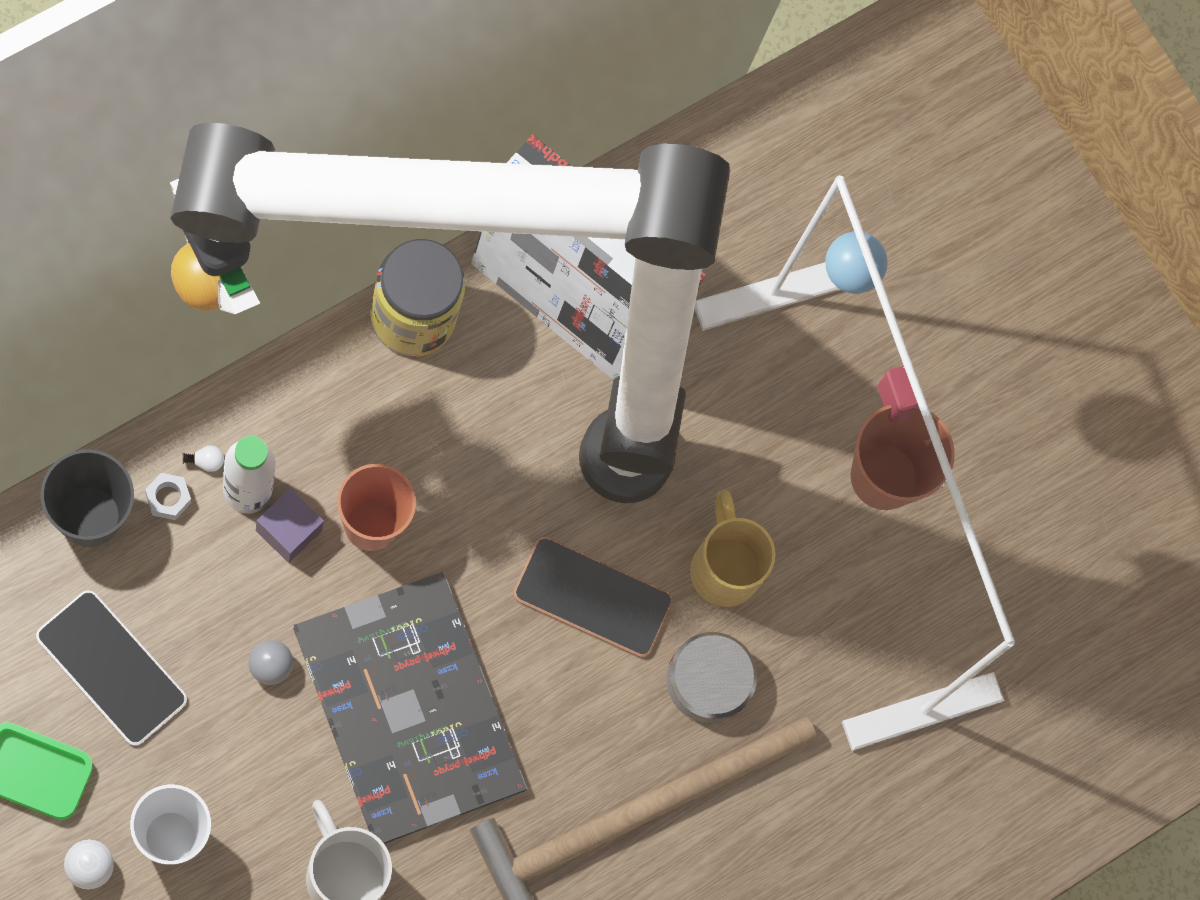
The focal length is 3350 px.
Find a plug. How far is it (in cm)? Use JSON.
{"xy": [897, 394], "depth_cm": 299.2}
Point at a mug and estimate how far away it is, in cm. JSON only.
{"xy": [346, 862], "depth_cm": 317.2}
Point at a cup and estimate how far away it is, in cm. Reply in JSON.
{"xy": [898, 460], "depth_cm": 309.6}
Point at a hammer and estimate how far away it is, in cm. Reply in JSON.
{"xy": [629, 813], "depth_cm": 319.5}
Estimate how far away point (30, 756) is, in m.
3.161
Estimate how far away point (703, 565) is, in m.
3.213
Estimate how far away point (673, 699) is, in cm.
324.0
